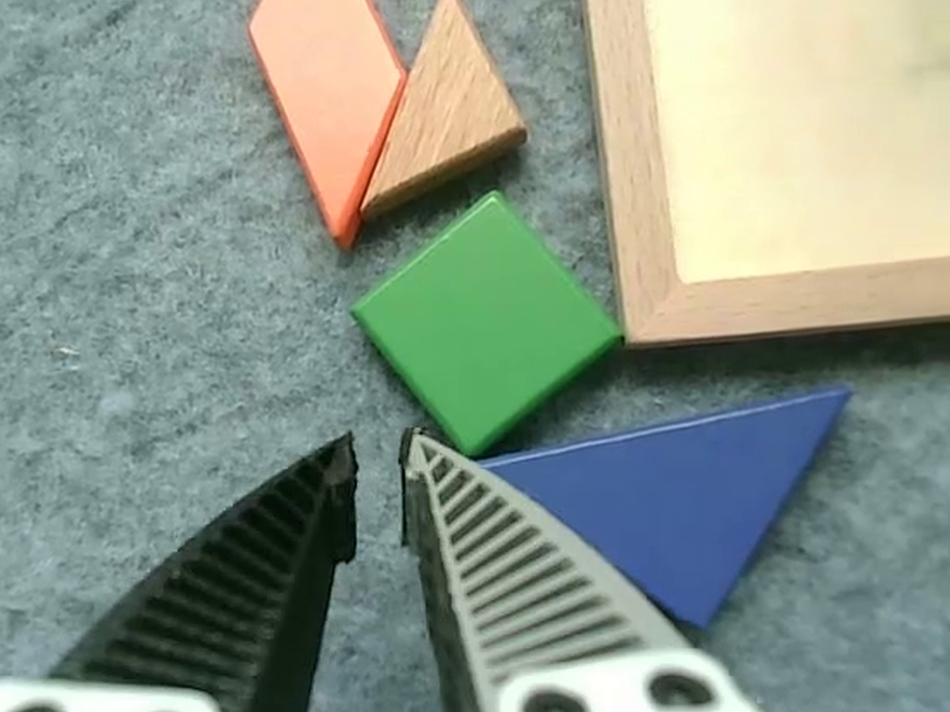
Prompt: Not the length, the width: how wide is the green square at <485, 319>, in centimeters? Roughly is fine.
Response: About 3 cm.

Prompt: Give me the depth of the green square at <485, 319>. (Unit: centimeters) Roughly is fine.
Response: Around 14 cm.

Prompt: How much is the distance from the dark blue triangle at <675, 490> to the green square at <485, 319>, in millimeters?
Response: The distance is about 43 mm.

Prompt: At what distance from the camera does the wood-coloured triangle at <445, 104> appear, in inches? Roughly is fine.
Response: Somewhere near 6 in.

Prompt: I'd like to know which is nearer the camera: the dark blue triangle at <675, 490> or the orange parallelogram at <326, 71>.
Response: The dark blue triangle is nearer the lens.

